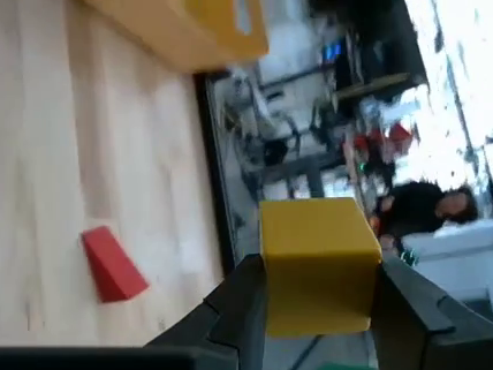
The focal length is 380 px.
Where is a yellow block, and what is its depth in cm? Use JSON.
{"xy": [319, 266], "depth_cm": 9.8}
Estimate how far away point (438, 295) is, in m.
0.075
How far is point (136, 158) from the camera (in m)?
0.380
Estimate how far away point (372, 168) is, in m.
3.501
